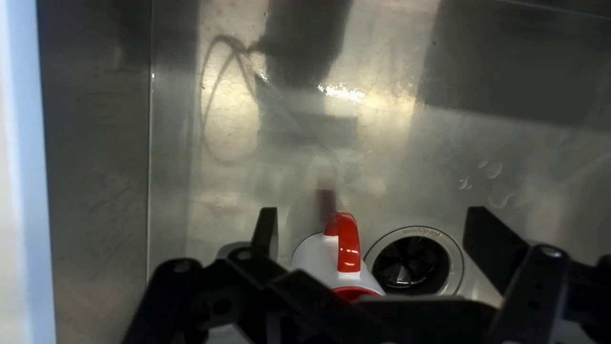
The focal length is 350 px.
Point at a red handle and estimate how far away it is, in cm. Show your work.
Location: (342, 228)
Edges: (337, 212), (346, 272)
Span in the image = √((346 - 337)² + (272 - 212)²) = 61 px
Physical span ≈ 5.4 cm
Depth = focal length × physical span / span in the image = 350 × 5.4 / 61 = 31.0 cm
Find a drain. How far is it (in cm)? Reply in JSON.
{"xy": [414, 258], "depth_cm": 40.5}
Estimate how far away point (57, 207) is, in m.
0.193
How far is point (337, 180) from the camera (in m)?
0.352
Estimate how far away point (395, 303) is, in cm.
9.5
